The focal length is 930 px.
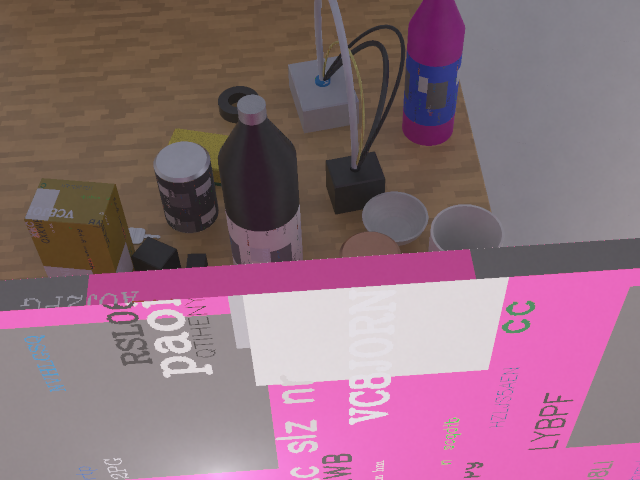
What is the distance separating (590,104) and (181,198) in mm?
1730

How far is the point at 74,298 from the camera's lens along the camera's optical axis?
479 millimetres

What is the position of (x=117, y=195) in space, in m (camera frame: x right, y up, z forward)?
(-0.245, 0.054, 1.121)

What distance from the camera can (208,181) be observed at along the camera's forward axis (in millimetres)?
1211

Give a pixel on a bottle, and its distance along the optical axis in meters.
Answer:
(260,188), 1.007 meters

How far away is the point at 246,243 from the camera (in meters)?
1.087

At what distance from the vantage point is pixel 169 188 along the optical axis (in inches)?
47.01

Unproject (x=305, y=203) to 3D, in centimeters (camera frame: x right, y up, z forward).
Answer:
(-2.0, 5.1, 129.5)

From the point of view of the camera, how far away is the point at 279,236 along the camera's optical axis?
3.538 feet

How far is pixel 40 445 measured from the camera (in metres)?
0.589

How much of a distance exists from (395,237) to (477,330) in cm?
73.1

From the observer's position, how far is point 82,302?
477 mm

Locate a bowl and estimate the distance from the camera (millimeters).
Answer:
[396,216], 1270 millimeters

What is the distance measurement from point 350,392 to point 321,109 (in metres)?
0.838

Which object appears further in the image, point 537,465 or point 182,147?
point 182,147

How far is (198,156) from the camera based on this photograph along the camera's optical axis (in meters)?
1.204

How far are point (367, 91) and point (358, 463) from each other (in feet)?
2.912

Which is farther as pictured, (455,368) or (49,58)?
(49,58)

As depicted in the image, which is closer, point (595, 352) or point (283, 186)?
point (595, 352)
